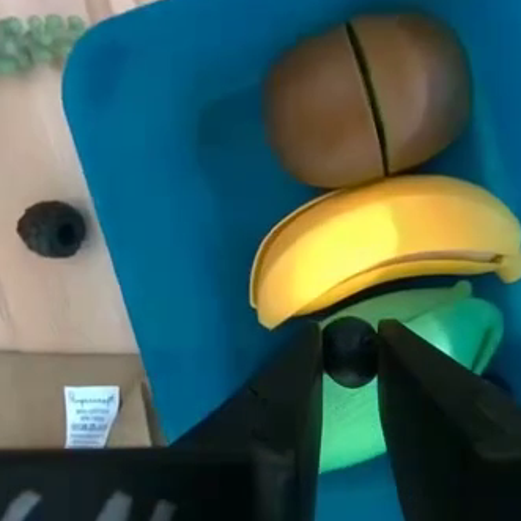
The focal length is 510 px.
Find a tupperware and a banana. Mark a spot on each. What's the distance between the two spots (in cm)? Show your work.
Tupperware: pixel (139, 144), depth: about 16.3 cm
Banana: pixel (387, 247), depth: about 16.0 cm
Difference in the image plane: about 8.6 cm
Depth difference = 16.3 - 16.0 = 0.3 cm
Total distance = sqrt(difference in the image plane^2 + depth difference^2) = sqrt(8.6^2 + 0.3^2) = 8.6 cm
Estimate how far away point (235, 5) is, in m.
0.137
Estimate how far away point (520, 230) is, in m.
0.164
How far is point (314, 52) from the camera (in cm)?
14.9
